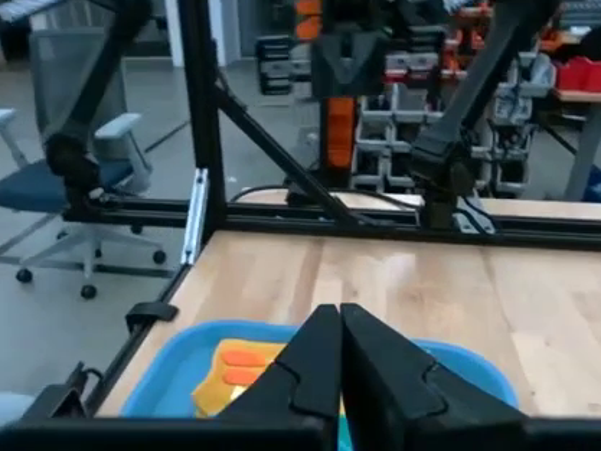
(1) What's the range from the camera to the surface at [355, 173]?
(a) 249.8 cm
(b) 150.7 cm
Solution: a
(2) From the camera's viewpoint, is the surface at [346, 353] closer in than the surface at [242, 316]?
(a) Yes
(b) No
Solution: a
(3) Please estimate how far the surface at [492, 218] lies from the surface at [402, 407].
(a) 72.4 cm
(b) 46.3 cm
Solution: a
(4) Distance of the surface at [402, 407] from the lens?
(a) 9.6 cm
(b) 6.1 cm
Solution: b
(5) How far is the surface at [492, 218] from me, looking through this camera?
(a) 17.0 cm
(b) 72.6 cm
(c) 35.1 cm
Solution: b
(6) How far is the surface at [173, 347] from me, looking through this camera?
(a) 48.6 cm
(b) 92.5 cm
Solution: a
(7) Please determine how far apart the surface at [242, 316] and the surface at [346, 353] are.
(a) 50.0 cm
(b) 88.3 cm
(c) 28.3 cm
(d) 156.0 cm
Solution: a
